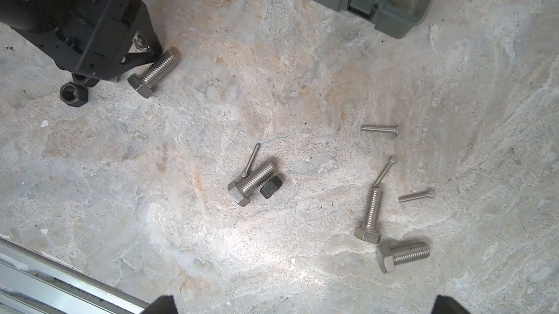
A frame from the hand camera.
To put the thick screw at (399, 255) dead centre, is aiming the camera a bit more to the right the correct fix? yes
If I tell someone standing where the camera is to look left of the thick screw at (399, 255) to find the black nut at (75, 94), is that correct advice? yes
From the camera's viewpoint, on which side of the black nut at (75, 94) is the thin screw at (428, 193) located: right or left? right
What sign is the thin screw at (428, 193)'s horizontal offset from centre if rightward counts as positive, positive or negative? positive
